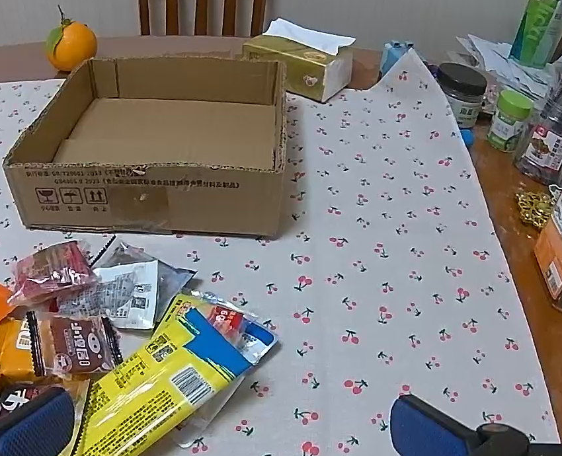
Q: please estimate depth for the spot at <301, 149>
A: 57.5 centimetres
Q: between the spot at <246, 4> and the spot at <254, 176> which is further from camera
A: the spot at <246, 4>
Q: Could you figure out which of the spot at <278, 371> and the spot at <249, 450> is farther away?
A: the spot at <278, 371>
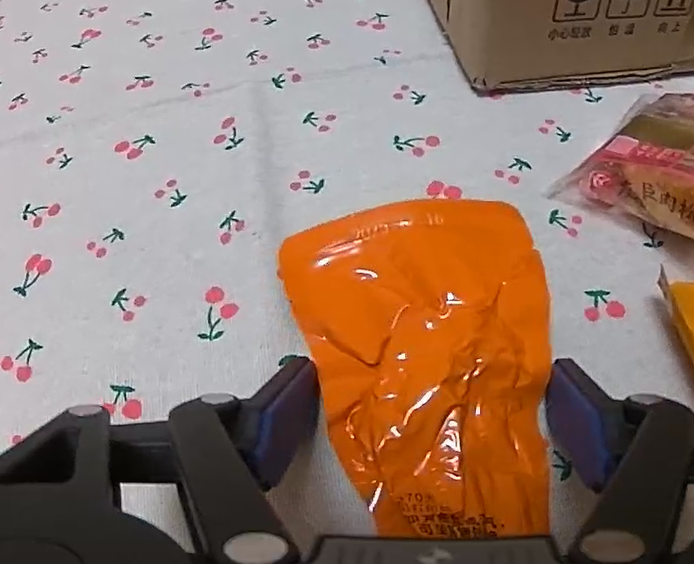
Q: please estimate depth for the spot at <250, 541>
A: 6.7 centimetres
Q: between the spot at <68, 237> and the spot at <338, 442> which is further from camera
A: the spot at <68, 237>
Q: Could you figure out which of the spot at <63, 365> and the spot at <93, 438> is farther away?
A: the spot at <63, 365>
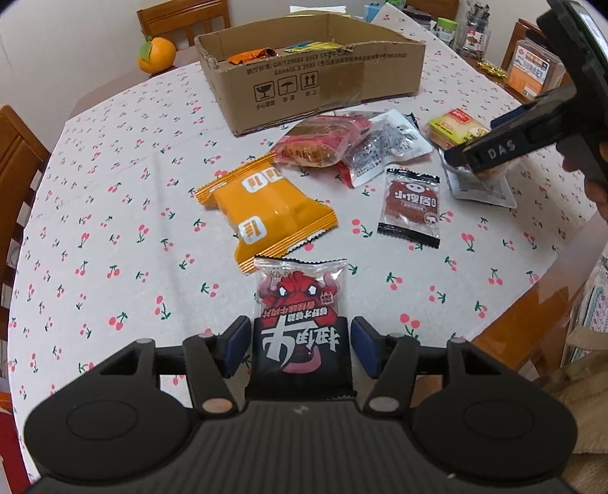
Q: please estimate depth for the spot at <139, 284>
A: 18.6 centimetres
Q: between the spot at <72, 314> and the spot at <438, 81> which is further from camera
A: the spot at <438, 81>
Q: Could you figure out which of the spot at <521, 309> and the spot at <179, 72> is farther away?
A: the spot at <179, 72>
